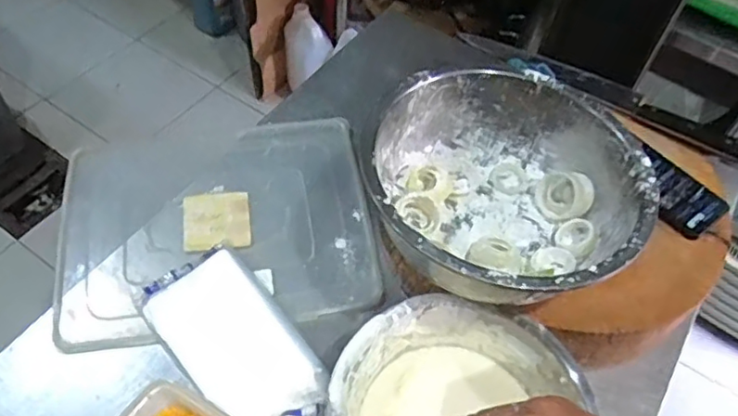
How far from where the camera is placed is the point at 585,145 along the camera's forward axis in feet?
2.190

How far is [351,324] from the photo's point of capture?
66.4 cm

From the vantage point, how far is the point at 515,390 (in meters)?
0.617

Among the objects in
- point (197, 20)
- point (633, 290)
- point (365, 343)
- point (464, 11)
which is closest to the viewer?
point (365, 343)

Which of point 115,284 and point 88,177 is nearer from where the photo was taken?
point 115,284

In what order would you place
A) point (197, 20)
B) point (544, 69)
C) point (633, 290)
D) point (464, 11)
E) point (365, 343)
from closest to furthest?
1. point (365, 343)
2. point (633, 290)
3. point (544, 69)
4. point (464, 11)
5. point (197, 20)

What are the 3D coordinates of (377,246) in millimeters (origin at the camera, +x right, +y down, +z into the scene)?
(10, 46, 718)

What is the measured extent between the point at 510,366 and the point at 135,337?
390mm

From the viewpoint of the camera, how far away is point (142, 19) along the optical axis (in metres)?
2.084

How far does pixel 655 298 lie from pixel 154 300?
0.527 meters

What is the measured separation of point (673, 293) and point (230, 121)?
148.7cm

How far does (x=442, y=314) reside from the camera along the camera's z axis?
608 millimetres

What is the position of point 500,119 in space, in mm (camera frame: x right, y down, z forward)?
(150, -102, 692)

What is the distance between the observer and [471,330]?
0.621 metres

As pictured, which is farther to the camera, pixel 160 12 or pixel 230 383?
pixel 160 12

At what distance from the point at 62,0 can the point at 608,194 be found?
2112 millimetres

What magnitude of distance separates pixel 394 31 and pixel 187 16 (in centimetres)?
136.6

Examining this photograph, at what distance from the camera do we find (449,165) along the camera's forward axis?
69.7cm

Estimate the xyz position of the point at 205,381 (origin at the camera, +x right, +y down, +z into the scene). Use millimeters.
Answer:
(-167, 176, 615)

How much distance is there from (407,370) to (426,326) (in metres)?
0.050

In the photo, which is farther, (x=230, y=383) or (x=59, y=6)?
(x=59, y=6)

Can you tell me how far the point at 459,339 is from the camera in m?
0.628

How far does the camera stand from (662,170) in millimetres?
712
